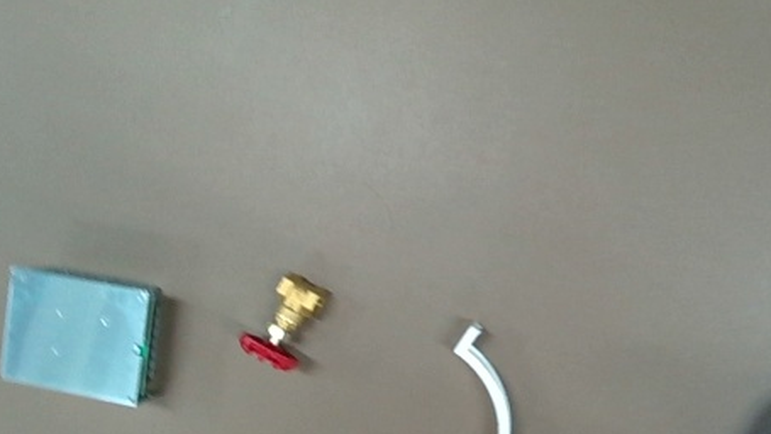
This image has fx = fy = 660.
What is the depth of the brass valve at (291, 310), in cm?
54.4
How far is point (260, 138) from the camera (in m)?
0.56
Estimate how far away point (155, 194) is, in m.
0.58
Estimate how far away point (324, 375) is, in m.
0.57
